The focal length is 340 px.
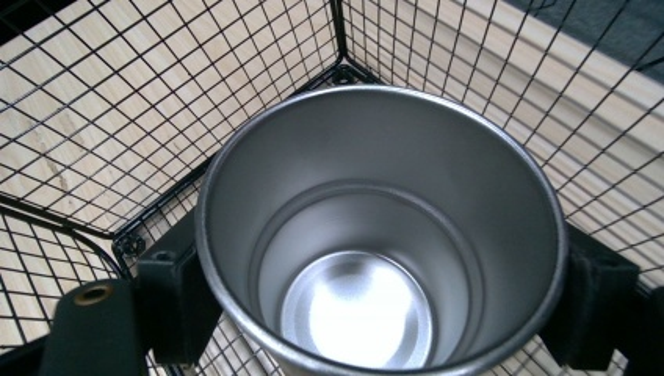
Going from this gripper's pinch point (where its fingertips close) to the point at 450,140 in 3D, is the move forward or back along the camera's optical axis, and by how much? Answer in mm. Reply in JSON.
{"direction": "back", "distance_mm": 26}

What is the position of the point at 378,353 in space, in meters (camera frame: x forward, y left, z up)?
(0.102, -0.014, -0.050)

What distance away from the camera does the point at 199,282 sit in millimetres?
70

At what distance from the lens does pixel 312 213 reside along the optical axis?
0.110 metres

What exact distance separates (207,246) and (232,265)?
0.62 inches

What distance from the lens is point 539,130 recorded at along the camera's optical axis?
21.2 cm

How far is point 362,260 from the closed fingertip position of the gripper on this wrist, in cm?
2.4

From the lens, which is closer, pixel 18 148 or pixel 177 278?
pixel 177 278

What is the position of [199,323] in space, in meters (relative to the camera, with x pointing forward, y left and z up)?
(0.069, 0.027, -0.028)

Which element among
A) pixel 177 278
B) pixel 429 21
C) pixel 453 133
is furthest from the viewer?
pixel 429 21

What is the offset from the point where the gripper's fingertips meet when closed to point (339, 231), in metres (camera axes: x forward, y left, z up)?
(0.006, 0.006, -0.009)

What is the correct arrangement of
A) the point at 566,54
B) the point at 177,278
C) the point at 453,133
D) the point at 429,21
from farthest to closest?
the point at 429,21 → the point at 566,54 → the point at 453,133 → the point at 177,278

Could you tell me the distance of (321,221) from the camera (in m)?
0.113

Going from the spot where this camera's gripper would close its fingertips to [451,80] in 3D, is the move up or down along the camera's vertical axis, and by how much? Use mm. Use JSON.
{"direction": "up", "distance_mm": 80}

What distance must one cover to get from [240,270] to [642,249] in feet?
0.687

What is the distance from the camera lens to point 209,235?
0.065 metres

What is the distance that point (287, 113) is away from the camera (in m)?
0.085

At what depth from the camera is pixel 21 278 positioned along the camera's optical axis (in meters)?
0.222

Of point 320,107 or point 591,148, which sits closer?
point 320,107

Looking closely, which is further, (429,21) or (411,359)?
(429,21)

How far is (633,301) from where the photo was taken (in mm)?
60

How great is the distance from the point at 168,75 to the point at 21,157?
12.9 cm

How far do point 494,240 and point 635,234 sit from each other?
6.19 inches

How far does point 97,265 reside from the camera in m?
0.216

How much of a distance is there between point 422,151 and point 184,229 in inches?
2.48

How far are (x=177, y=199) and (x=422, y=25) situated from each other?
22.1 centimetres

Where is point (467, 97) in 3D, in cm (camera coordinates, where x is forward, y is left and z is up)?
(22.8, -9.1, 6.0)
